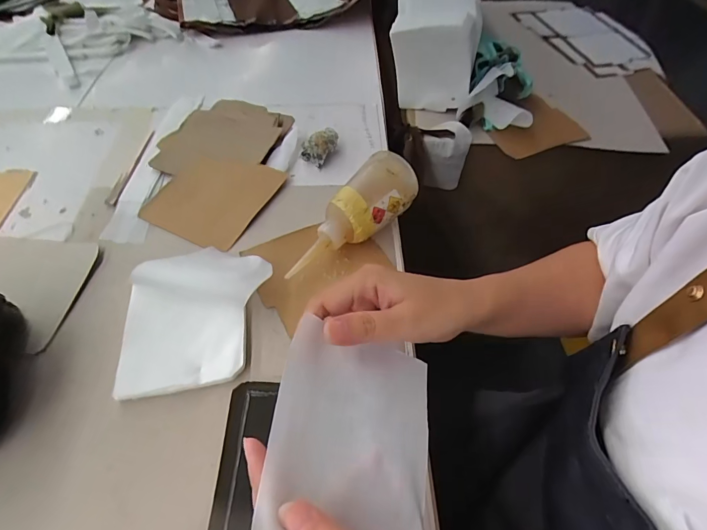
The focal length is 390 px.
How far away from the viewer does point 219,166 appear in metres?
0.495

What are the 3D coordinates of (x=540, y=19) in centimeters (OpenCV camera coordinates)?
(42.4, -55.7, 89.2)

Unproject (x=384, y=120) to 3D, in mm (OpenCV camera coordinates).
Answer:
(45, -209, 570)

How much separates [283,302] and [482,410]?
0.922 feet

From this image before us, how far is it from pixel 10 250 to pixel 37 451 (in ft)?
0.766

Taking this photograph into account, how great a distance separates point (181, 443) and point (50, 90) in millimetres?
588

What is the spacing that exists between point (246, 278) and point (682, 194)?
0.341 metres

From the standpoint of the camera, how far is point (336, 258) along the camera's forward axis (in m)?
0.419

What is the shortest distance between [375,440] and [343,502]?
4.1 centimetres

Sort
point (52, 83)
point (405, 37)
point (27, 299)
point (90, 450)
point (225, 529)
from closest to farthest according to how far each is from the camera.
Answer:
point (225, 529) < point (90, 450) < point (27, 299) < point (405, 37) < point (52, 83)

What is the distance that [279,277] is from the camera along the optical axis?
0.399 metres

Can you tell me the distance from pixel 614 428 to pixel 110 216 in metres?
0.515

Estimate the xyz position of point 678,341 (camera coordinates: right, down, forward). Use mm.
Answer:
(197, 47, 239)

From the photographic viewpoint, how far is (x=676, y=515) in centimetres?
21.0

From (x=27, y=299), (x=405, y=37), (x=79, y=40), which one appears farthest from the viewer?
(x=79, y=40)

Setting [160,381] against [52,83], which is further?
[52,83]

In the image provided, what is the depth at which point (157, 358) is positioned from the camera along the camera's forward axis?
1.143 feet

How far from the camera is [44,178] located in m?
0.493

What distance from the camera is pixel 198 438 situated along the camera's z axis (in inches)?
12.46

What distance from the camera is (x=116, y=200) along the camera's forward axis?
18.36 inches

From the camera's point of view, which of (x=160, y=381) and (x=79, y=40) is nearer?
(x=160, y=381)

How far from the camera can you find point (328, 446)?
0.758 feet

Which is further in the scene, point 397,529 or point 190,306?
point 190,306
